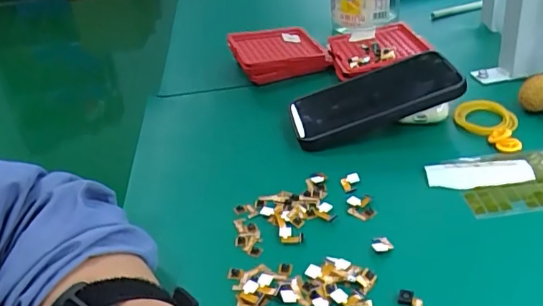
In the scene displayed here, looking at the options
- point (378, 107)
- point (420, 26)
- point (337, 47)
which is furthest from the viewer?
point (420, 26)

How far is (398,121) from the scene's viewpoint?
45.3 cm

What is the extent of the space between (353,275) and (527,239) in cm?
13.8

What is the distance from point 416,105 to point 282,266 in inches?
7.81

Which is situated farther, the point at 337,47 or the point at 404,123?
the point at 337,47

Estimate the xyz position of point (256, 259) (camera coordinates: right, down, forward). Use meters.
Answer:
(-0.010, 0.072, 0.343)

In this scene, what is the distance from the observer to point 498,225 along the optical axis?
1.184 ft

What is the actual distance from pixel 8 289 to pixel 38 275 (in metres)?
0.017

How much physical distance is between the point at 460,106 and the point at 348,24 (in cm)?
23.2

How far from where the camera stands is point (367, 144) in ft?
1.481

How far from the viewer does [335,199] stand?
39.4 cm

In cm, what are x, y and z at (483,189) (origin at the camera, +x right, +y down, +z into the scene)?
(16.5, 2.9, 38.7)

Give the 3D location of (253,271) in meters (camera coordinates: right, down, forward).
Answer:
(-0.012, 0.078, 0.333)

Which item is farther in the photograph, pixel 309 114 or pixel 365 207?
pixel 309 114

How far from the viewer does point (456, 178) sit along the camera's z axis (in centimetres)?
39.8

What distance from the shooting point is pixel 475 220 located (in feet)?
1.208

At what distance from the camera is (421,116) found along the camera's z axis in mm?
459

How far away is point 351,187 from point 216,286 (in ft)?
0.456

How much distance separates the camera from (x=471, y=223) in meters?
0.366

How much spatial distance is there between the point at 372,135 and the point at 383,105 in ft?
0.097

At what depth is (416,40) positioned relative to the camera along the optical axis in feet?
1.960

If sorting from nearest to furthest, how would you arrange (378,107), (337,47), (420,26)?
(378,107) < (337,47) < (420,26)

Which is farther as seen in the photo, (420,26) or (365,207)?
(420,26)
